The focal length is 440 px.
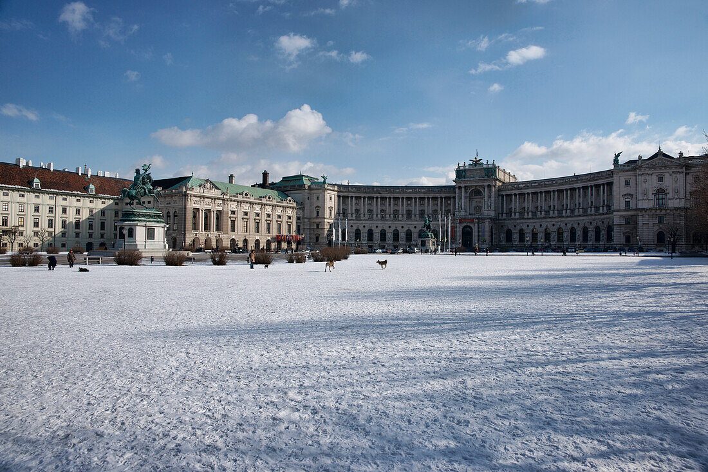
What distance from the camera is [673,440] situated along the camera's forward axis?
14.5ft

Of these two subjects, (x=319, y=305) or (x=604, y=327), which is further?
(x=319, y=305)

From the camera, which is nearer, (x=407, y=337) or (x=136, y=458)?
(x=136, y=458)

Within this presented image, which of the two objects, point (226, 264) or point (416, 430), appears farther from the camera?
point (226, 264)

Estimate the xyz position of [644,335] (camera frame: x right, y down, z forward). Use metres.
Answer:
(5.69, 1.95, 8.65)

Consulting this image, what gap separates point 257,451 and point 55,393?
3.21 m

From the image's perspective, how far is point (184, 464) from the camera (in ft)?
13.2

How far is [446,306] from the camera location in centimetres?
1249

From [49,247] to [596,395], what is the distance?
81260mm

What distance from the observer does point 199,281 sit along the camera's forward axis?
67.3ft

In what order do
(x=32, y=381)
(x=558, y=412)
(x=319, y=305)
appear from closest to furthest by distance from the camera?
(x=558, y=412) < (x=32, y=381) < (x=319, y=305)

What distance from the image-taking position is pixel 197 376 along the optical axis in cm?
629

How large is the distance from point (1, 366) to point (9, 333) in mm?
2713

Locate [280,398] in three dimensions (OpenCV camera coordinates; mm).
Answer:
(-906, 2011, 5480)

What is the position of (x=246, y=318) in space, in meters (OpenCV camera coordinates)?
(-2.58, 1.97, 10.59)

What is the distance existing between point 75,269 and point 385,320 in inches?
1020

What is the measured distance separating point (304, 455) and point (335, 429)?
1.86 ft

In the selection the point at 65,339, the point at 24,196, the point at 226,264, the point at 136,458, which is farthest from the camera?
the point at 24,196

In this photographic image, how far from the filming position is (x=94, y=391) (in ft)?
18.7

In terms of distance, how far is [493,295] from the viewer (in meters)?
15.3

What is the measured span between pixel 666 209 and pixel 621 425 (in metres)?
91.7

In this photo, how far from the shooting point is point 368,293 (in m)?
15.7

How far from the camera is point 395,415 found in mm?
5000
